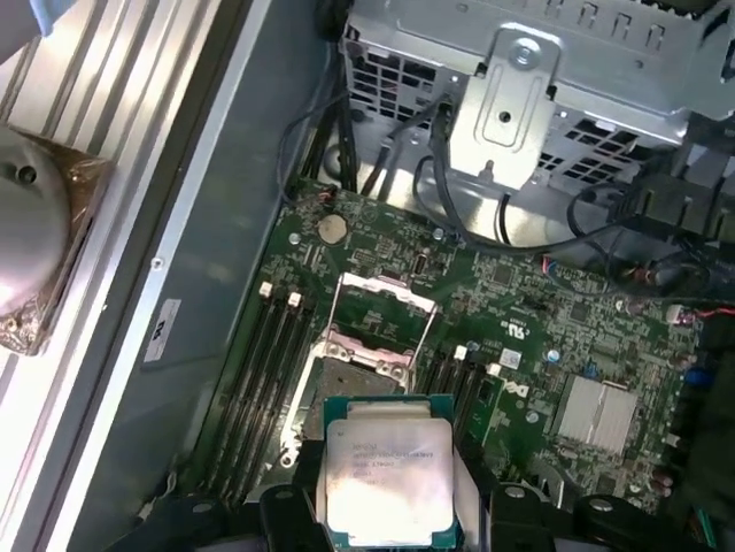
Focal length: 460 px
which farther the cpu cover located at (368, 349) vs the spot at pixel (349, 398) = The cpu cover located at (368, 349)
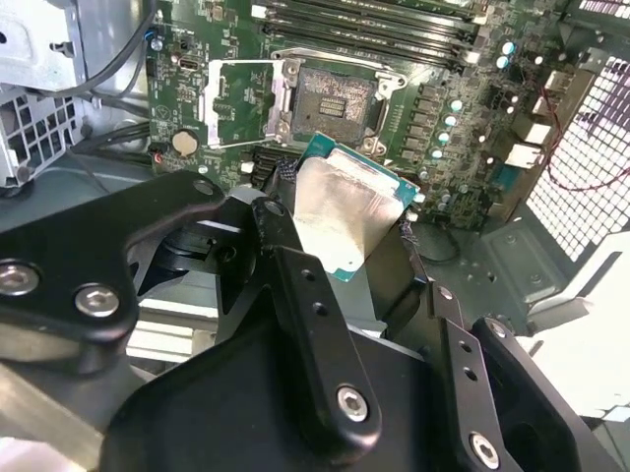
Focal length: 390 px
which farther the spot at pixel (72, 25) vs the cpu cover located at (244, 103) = The cpu cover located at (244, 103)
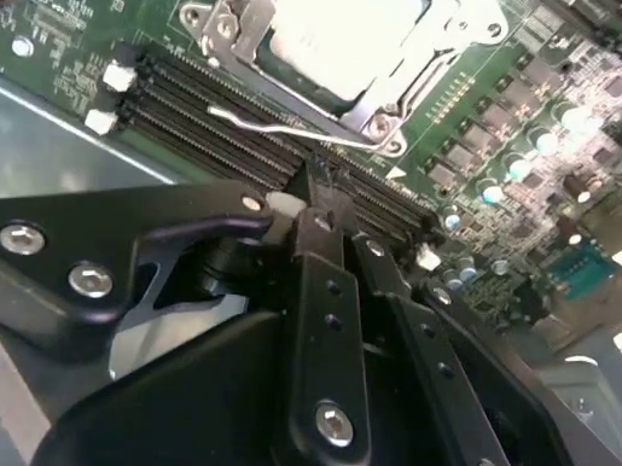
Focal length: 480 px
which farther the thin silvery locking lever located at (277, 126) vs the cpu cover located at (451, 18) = The thin silvery locking lever
